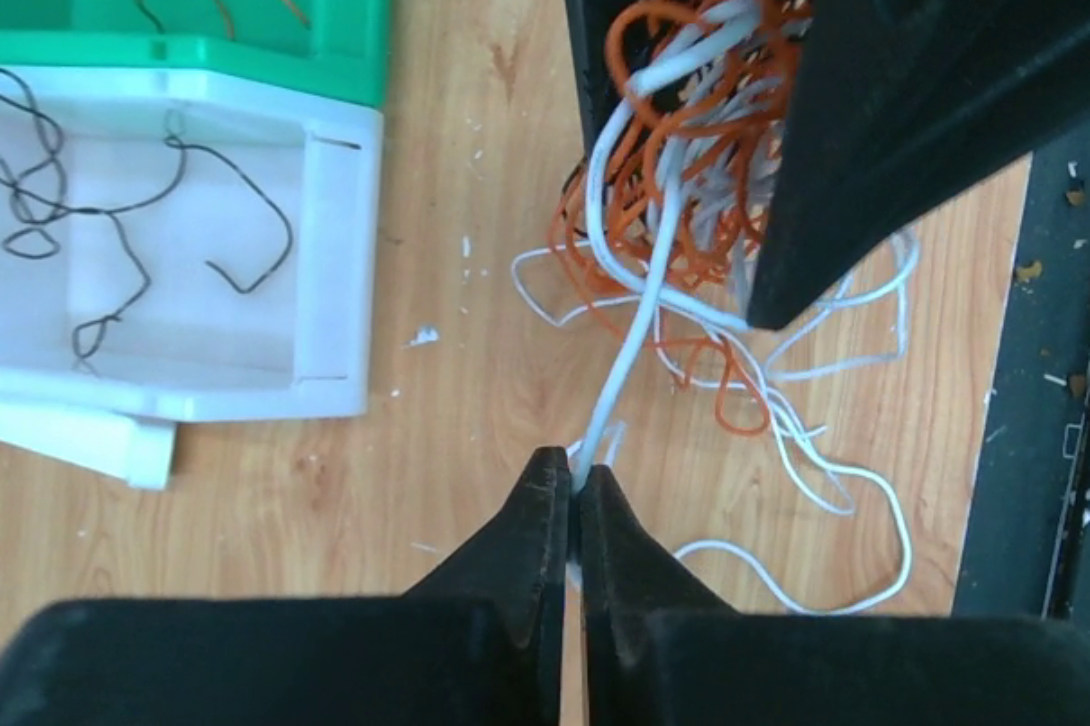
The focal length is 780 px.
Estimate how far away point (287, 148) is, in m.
0.337
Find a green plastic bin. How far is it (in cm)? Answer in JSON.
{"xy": [22, 0], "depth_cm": 32.7}
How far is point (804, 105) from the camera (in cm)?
10.8
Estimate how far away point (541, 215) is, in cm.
31.9
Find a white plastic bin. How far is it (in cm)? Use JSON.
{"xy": [213, 352], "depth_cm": 35.2}
